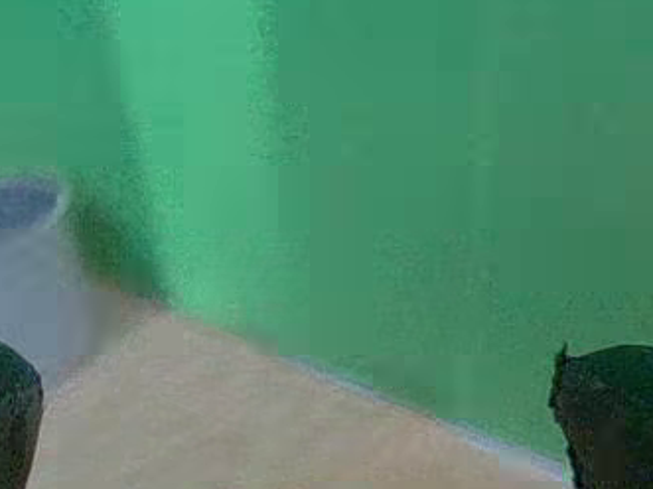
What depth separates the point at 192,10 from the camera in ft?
0.954

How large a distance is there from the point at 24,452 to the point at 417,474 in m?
0.227

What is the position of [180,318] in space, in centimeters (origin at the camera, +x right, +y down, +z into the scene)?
(-7.3, 3.7, 39.0)

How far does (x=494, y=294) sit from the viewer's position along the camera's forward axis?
0.885 feet

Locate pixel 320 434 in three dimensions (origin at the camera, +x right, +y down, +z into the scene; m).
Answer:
(-0.002, 0.076, 0.316)

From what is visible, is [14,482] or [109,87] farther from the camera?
[109,87]

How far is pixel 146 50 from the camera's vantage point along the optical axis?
317 millimetres

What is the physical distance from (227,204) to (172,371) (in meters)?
0.082

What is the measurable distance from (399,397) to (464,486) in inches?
1.89

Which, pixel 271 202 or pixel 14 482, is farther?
pixel 271 202

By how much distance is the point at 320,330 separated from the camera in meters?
0.335

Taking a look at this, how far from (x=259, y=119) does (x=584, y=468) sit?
0.728ft

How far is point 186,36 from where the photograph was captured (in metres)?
0.299

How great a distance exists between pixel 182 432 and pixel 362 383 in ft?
0.254

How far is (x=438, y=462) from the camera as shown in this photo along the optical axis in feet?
0.983

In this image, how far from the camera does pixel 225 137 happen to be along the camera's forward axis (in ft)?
1.028

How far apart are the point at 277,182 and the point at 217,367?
0.097m

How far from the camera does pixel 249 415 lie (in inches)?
12.89

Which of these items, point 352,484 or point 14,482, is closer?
point 14,482

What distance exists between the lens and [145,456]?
310 mm

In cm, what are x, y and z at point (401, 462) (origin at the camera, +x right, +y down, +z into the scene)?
(2.8, 8.3, 30.1)
